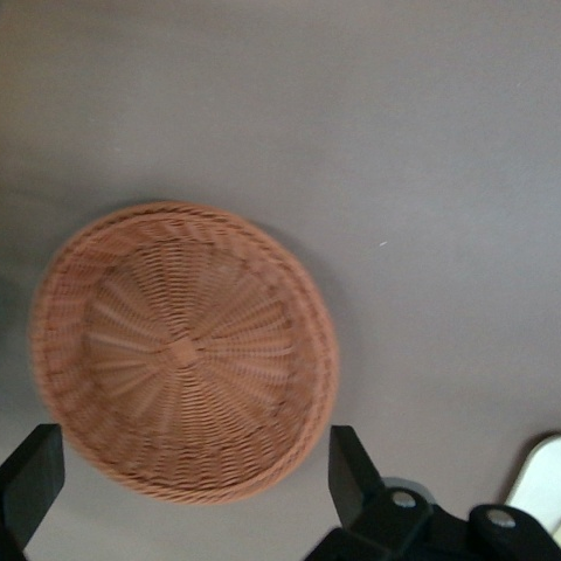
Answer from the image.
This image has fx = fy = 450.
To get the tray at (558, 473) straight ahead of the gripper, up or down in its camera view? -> Down
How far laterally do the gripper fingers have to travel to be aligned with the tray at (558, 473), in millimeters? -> Right: 318 mm
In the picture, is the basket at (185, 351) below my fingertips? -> No
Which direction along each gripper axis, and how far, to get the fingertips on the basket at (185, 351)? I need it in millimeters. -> Left: 34 mm, then down: 60 mm, then forward: 284 mm
